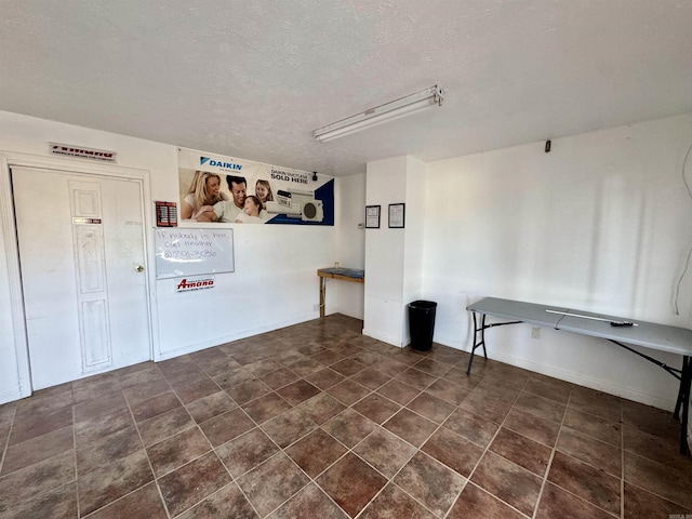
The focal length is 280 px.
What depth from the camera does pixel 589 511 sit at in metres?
1.58

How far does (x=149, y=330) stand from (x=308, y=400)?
6.97ft

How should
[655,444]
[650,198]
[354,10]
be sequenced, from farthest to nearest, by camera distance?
1. [650,198]
2. [655,444]
3. [354,10]

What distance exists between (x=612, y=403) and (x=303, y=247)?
13.5ft

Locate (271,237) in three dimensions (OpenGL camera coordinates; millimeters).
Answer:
(-1126, 337, -4297)

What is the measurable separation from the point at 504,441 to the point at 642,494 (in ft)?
2.37

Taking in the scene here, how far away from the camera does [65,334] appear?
111 inches

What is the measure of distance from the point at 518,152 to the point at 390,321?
255 centimetres

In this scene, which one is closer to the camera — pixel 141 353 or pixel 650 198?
pixel 650 198

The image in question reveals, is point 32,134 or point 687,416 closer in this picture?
point 687,416

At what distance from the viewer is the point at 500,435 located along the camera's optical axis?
7.10ft

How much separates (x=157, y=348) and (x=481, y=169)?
4421 millimetres

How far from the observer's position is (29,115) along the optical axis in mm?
2480

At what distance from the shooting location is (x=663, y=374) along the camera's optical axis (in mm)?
2486

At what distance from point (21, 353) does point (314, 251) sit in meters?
3.51

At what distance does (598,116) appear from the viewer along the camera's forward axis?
7.84ft

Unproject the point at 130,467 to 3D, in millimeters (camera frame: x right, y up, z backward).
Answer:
(-1413, -1364, -1852)

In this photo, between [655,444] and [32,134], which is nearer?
[655,444]

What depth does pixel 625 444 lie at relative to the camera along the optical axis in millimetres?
2072

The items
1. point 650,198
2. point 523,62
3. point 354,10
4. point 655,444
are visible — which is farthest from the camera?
point 650,198

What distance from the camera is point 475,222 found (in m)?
3.54

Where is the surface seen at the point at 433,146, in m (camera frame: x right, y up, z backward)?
(0.99, 1.29, -3.21)

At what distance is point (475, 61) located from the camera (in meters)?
1.65
